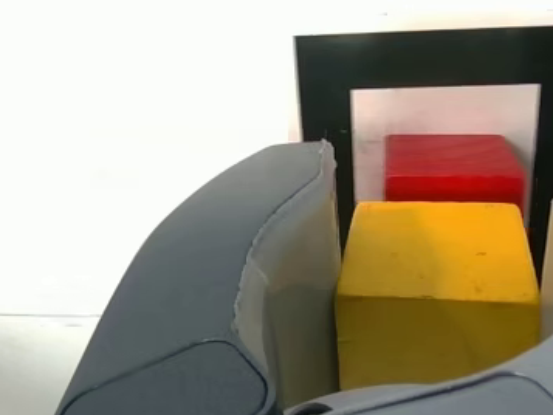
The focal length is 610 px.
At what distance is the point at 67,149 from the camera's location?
229mm

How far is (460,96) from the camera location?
0.195 meters

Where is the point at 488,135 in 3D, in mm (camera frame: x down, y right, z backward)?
(-24, 71, -197)

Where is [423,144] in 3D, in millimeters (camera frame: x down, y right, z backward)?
(-20, 48, -193)

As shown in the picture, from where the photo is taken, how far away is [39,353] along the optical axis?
0.896 feet

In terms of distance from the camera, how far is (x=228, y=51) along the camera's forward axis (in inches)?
8.00

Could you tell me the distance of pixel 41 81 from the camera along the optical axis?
0.220m

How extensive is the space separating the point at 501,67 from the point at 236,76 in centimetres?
8.8

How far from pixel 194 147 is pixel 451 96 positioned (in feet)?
0.300

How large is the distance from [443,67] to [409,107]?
1.7cm

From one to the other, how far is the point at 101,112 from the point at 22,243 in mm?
69

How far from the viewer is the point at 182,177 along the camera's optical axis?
22.6 cm

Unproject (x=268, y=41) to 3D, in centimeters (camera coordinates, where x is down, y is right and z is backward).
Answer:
(-5.5, -0.2, -19.9)

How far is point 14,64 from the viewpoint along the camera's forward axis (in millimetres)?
219

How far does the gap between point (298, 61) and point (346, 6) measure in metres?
0.023

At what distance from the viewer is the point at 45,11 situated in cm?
20.9

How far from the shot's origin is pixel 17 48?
0.217 m
